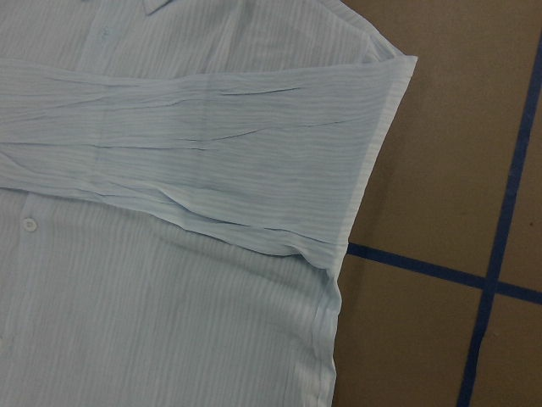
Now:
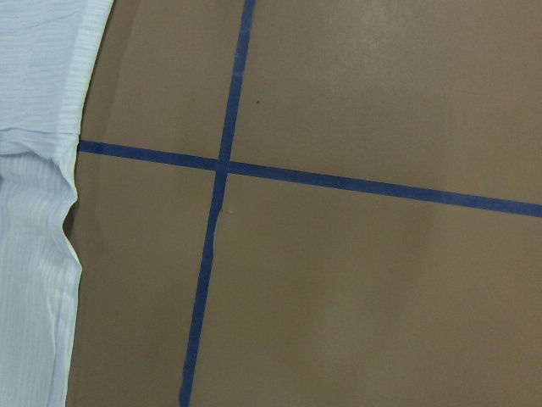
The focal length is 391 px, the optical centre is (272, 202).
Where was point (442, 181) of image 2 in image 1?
out of view
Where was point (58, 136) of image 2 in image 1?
[337, 248]
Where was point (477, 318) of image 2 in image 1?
out of view
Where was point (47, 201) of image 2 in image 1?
[308, 305]
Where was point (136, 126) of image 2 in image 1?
[405, 240]
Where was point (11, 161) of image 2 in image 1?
[273, 260]
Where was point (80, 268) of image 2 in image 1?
[336, 379]
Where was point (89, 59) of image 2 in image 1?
[369, 172]
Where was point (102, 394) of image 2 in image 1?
out of view
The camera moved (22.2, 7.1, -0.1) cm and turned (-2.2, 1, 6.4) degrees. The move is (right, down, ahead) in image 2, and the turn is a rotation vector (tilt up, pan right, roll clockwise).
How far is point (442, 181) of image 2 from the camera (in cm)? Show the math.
In image 1: out of view, so can't triangulate
Estimated depth ≈ 31.3 cm
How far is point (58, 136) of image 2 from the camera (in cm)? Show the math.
In image 1: (337, 248)
Lens distortion: small
Corrected for the turn = (337, 248) rotated by (2.2, -1, -6.4) degrees = (334, 226)
Disparity in x = 334 − 58 = 276 px
Pixels from centre = 334 − 272 = 62 px
Depth = (focal length × move right − pixels from centre × move ahead) ÷ disparity = (391 × 22.2 − 62 × (-0.1)) ÷ 276 = (8680.2 − (-6.2)) ÷ 276 = 8686.4 ÷ 276 = 31.5 cm
